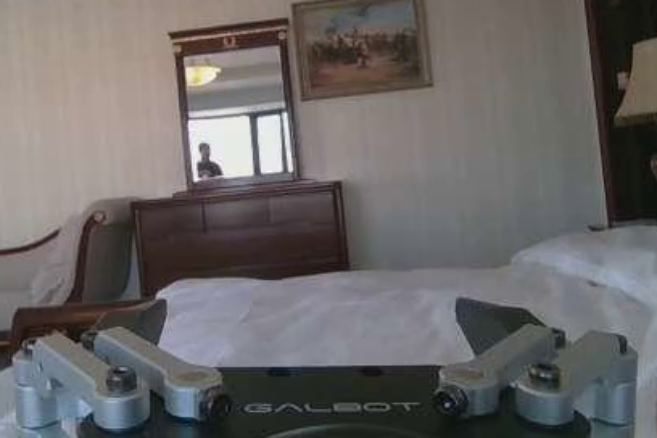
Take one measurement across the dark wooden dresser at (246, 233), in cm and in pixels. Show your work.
Physical span: about 112.7 cm
Edge pixels: (137, 248), (343, 221)
Span in pixels = sqrt((343 - 137)^2 + (248 - 221)^2) = 208 px
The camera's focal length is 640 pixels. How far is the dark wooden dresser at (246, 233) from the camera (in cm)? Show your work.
Depth = focal length * physical span / span in pixels = 640 * 112.7 / 208 = 346.8 cm
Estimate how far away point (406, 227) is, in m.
3.806
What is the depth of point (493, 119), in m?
3.772
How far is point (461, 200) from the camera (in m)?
3.780
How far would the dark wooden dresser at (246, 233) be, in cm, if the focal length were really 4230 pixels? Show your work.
Depth = focal length * physical span / span in pixels = 4230 * 112.7 / 208 = 2291.9 cm
